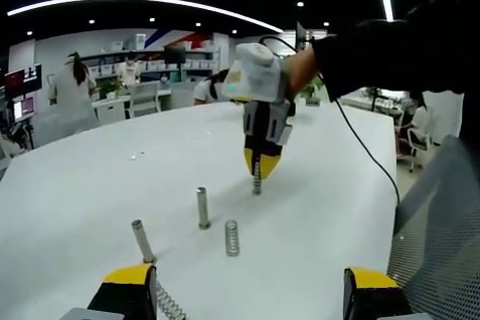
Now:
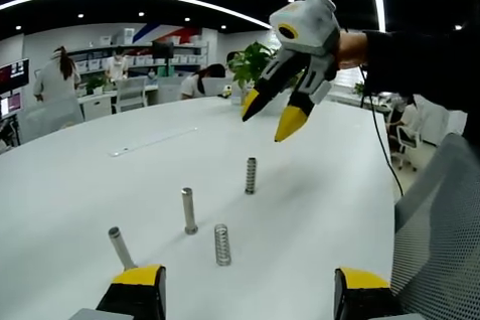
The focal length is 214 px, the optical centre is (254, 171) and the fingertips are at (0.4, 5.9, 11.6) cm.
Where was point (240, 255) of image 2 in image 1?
[248, 248]
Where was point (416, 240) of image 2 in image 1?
[414, 239]
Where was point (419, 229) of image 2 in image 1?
[417, 230]
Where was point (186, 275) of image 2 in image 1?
[199, 265]
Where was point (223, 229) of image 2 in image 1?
[233, 225]
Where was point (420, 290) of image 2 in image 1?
[418, 285]
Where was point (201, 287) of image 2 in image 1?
[213, 275]
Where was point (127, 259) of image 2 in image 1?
[147, 249]
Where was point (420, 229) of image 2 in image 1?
[418, 230]
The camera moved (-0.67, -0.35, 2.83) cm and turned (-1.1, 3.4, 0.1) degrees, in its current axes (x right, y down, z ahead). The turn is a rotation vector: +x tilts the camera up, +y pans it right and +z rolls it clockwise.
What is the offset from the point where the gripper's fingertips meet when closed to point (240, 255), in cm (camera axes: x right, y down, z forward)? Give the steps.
In image 1: (248, 248)
Lens distortion: too large to triangulate
Depth: about 21.9 cm
Right of the camera: about -1.6 cm
Down from the camera: about 9.1 cm
From the fingertips = (right, down, depth) - fingertips = (-1.6, 9.1, 21.9) - (0.4, 5.9, 11.6) = (-2.0, 3.2, 10.3) cm
Between the fingers? no
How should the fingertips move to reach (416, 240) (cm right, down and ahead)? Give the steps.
In image 1: (414, 239)
Lens distortion: too large to triangulate
Depth: about 22.5 cm
Right of the camera: about 22.7 cm
Down from the camera: about 9.6 cm
From the fingertips = (right, down, depth) - fingertips = (22.7, 9.6, 22.5) - (0.4, 5.9, 11.6) = (22.3, 3.7, 10.9) cm
Between the fingers? no
